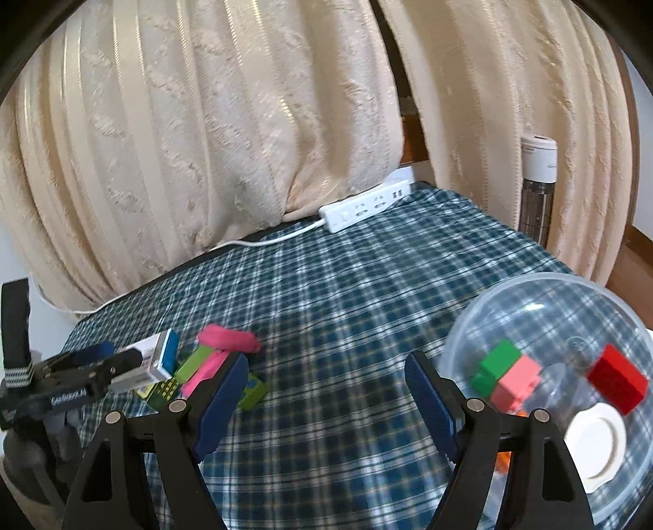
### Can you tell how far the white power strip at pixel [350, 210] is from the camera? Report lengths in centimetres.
42.4

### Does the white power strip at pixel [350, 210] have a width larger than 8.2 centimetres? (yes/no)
no

